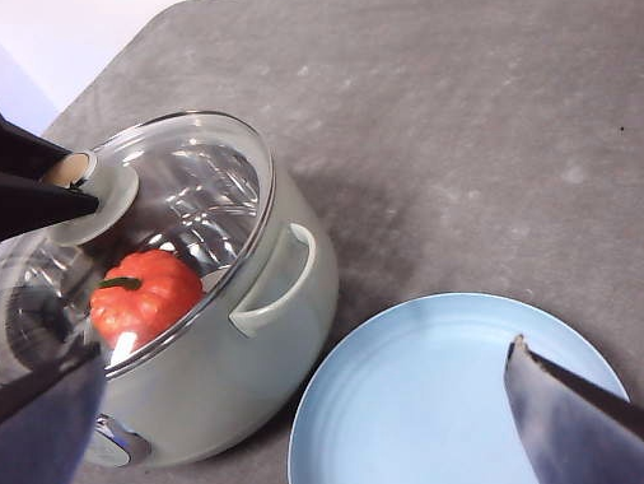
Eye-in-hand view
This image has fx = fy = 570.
Prompt: From the spot at column 38, row 479, how far is the blue plate at column 452, row 433?
Response: 0.297 metres.

Prompt: The pumpkin at column 145, row 298: more than 0.9 metres from the lens or not? (yes/no)
Response: No.

Prompt: Is the spot at column 358, row 259 further back in the scene than the spot at column 116, row 190? (yes/no)
Response: Yes.

Prompt: What's the z-distance of the steamer at column 208, row 325 from the camera?
Response: 0.318 metres.

